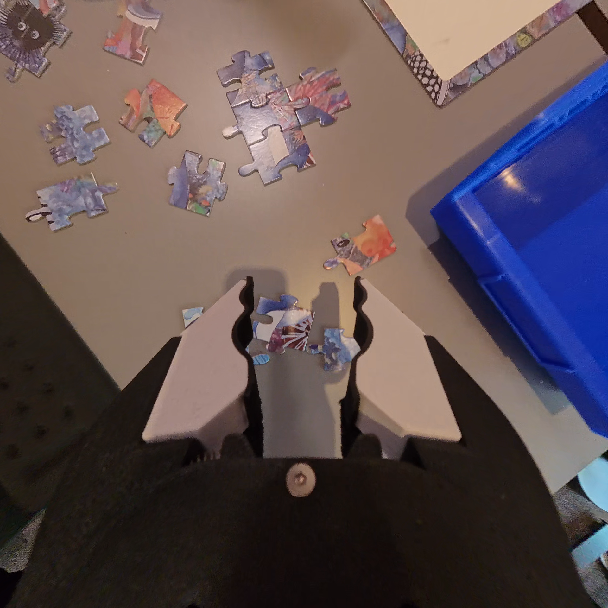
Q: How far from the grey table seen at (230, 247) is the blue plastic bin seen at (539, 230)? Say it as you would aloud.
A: Twenty-six centimetres.
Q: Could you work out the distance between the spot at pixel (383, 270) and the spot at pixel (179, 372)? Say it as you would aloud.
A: Eighteen centimetres.
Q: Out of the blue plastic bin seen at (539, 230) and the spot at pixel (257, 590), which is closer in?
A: The spot at pixel (257, 590).
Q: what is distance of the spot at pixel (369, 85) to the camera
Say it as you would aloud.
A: Twenty-two centimetres.
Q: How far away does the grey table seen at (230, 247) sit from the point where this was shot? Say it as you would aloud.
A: Twenty-one centimetres.
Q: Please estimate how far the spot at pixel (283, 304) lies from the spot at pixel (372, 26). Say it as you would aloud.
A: Twenty-five centimetres.
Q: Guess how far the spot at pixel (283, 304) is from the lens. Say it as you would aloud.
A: Twenty-one centimetres.
